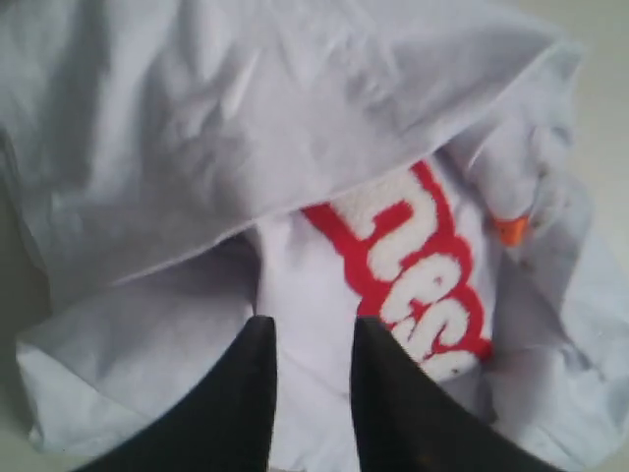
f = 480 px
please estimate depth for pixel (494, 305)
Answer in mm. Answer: 281 mm
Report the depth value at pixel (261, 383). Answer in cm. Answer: 9.1 cm
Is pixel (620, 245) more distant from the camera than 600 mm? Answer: no
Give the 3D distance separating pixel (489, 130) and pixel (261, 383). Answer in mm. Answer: 202 mm
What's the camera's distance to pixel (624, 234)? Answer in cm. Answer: 27.7 cm
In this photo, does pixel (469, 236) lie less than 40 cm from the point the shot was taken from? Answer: yes
